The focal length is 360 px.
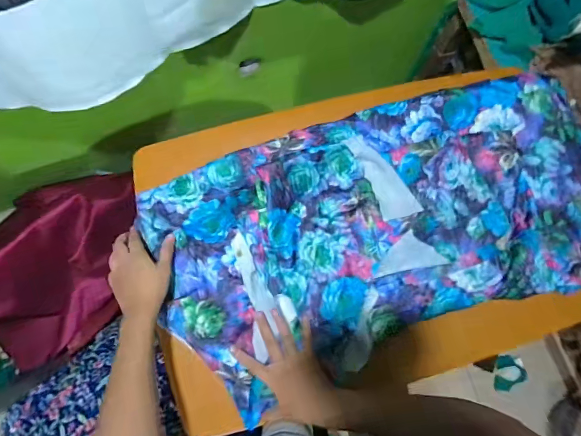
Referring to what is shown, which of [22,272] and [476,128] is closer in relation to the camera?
[476,128]

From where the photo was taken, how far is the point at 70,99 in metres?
0.687

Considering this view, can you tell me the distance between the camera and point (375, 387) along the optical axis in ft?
2.550

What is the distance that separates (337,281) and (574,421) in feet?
4.080

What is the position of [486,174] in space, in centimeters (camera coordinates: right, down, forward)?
(31.9, -7.0, 57.2)

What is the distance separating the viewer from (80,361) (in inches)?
28.17

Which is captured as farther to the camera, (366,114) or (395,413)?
(395,413)

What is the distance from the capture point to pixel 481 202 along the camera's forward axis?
559 mm

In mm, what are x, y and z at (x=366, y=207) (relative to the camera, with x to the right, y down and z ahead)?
(124, -16, 573)

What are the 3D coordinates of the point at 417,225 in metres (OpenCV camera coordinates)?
(0.206, 0.013, 0.571)

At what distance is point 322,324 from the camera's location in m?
0.504

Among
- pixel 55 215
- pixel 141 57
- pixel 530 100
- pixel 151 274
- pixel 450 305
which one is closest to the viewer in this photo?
pixel 151 274

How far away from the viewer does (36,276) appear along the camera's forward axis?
1034 mm

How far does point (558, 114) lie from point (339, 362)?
54.8 cm

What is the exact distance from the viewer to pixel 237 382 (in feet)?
1.676

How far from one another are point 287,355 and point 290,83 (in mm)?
1015

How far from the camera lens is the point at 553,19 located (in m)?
0.767

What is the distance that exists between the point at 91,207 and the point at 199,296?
69.1cm

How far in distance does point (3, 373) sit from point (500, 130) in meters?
1.549

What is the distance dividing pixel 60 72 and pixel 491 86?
0.751 meters

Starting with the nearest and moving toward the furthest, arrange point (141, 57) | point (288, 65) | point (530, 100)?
point (530, 100)
point (141, 57)
point (288, 65)

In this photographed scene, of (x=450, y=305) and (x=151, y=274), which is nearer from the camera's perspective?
(x=151, y=274)

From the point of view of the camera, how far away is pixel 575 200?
0.588 meters
